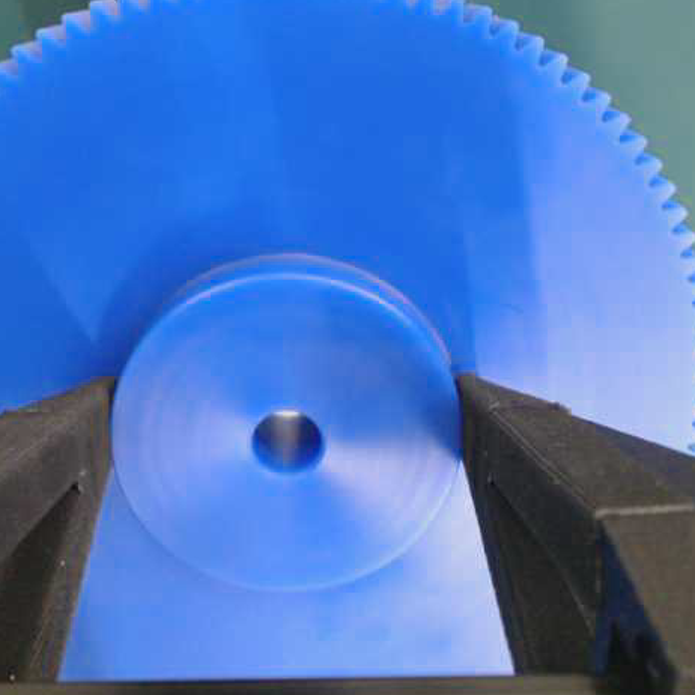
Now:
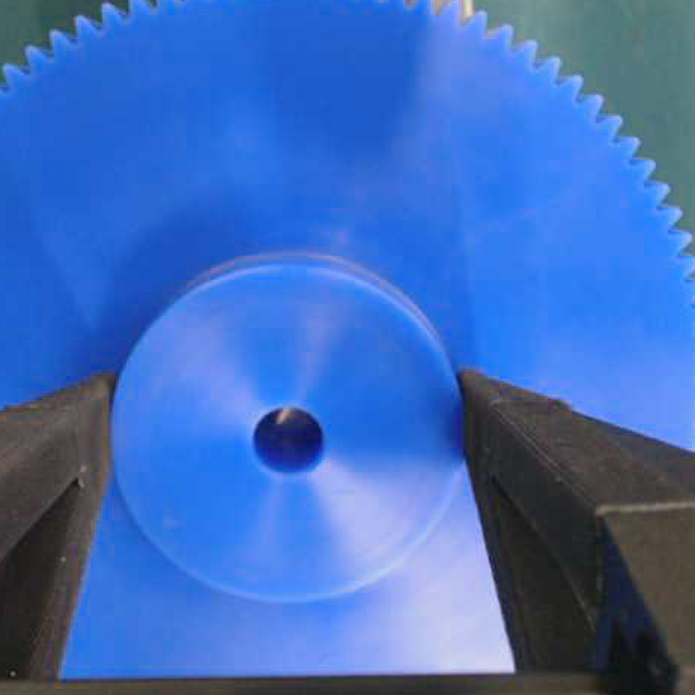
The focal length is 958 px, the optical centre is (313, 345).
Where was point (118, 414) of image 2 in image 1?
moved
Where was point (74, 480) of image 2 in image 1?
on the gripper
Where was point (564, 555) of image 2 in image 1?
on the gripper
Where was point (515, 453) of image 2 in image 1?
on the gripper
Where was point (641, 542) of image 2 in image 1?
on the gripper
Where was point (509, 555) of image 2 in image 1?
on the gripper
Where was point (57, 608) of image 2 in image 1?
on the gripper
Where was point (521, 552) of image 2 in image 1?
on the gripper
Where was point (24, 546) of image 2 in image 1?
on the gripper
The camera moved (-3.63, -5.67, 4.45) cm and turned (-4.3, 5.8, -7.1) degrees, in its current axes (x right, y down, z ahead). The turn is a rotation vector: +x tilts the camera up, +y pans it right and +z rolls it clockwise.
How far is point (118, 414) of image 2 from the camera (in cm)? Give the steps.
Same point in image 1: it moved, so can't triangulate
Depth by eye ≈ 15.9 cm
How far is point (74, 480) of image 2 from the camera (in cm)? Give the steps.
Same point in image 1: it moves with the camera, so can't triangulate
Depth by eye ≈ 14.3 cm
